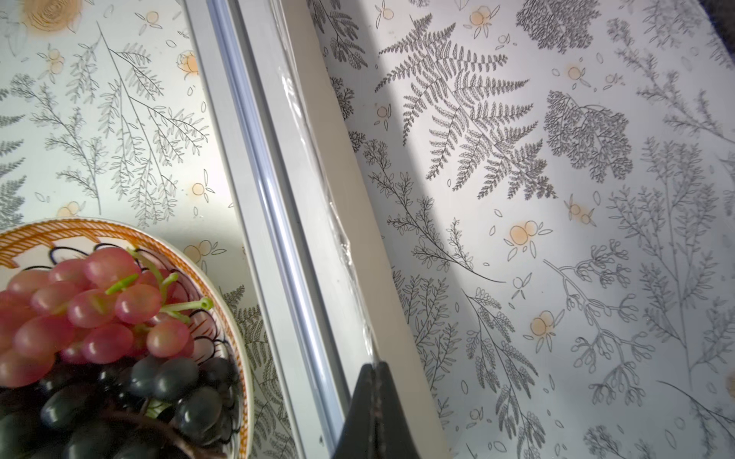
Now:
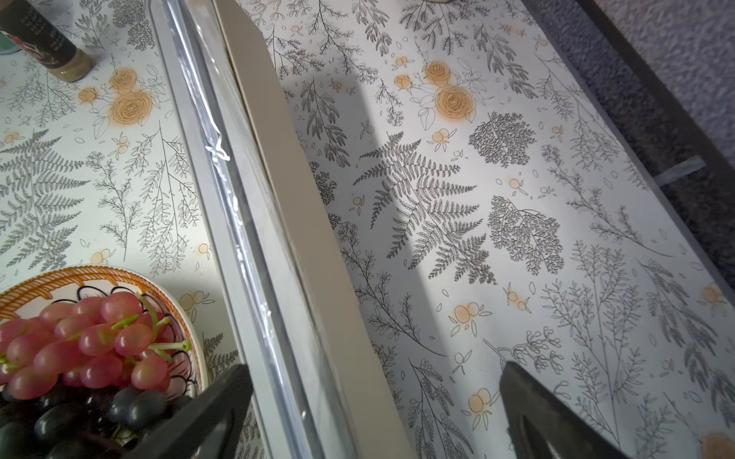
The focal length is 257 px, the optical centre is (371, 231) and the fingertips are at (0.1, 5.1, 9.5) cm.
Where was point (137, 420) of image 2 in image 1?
[167, 392]
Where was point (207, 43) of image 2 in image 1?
out of view
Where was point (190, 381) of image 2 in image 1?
[217, 341]
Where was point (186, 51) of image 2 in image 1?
out of view
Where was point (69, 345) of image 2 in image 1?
[56, 320]
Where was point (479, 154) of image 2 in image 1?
[530, 37]
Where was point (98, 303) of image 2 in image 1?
[80, 265]
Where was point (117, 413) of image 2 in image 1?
[141, 386]
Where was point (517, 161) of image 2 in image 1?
[577, 44]
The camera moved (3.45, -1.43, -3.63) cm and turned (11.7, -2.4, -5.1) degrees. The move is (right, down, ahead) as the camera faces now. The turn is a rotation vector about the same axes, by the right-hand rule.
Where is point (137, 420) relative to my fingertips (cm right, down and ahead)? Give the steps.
In image 1: (167, 392)
Lens distortion: small, but non-square pixels can throw off triangulation
Depth by eye ≈ 14.6 cm
Right of the camera ≈ -13.4 cm
Down from the camera ≈ 10.0 cm
Offset = (right, down, depth) − fingertips = (-13.4, 10.0, 14.6) − (0.1, 5.1, 9.5) = (-13.5, 4.9, 5.1) cm
Between the fingers? no
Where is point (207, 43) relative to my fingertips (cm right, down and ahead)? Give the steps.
In image 1: out of view, so can't triangulate
Depth by eye ≈ 14.2 cm
Right of the camera ≈ -9.1 cm
Down from the camera ≈ -9.7 cm
Offset = (right, down, depth) − fingertips = (-9.1, -9.7, 14.2) − (0.1, 5.1, 9.5) = (-9.2, -14.8, 4.7) cm
Between the fingers? no
